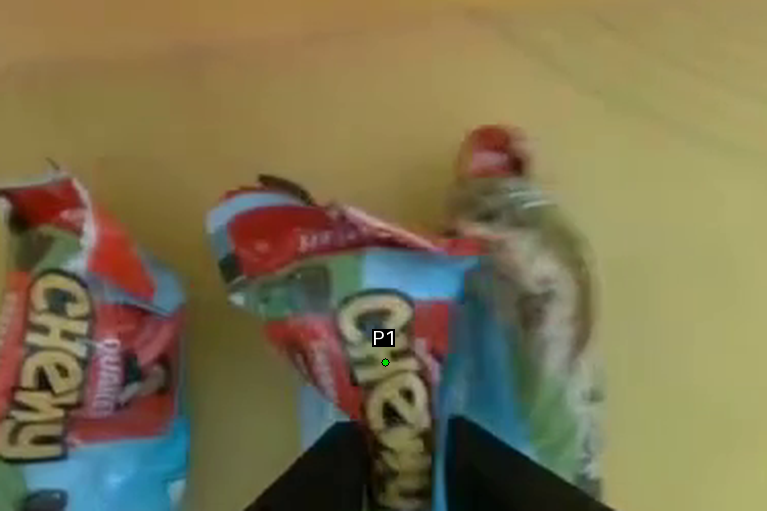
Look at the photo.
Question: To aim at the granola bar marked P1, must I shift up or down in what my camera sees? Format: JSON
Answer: {"estimate": "up"}

